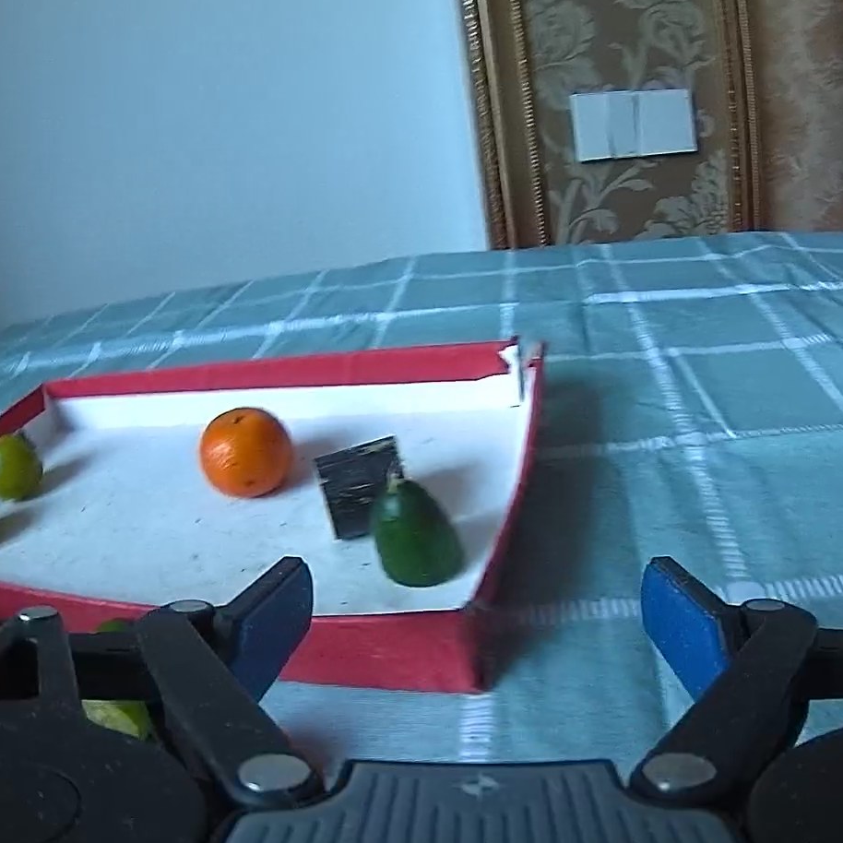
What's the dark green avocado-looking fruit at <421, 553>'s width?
2.7cm
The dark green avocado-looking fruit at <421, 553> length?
4.0cm
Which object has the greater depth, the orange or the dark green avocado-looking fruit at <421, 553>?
the orange
